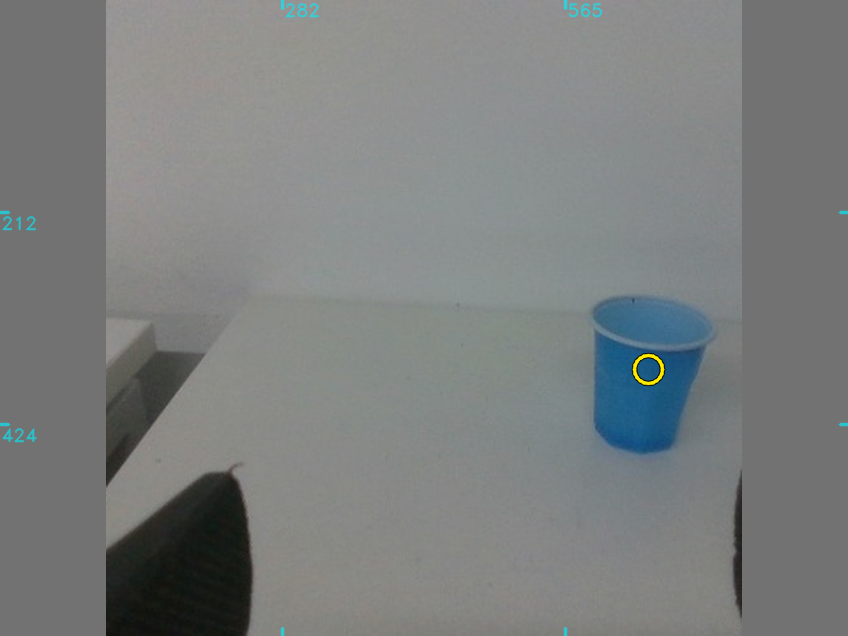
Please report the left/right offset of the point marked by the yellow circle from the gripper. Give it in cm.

Right 9.7 centimetres

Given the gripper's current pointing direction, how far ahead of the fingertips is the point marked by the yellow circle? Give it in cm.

29.8 centimetres

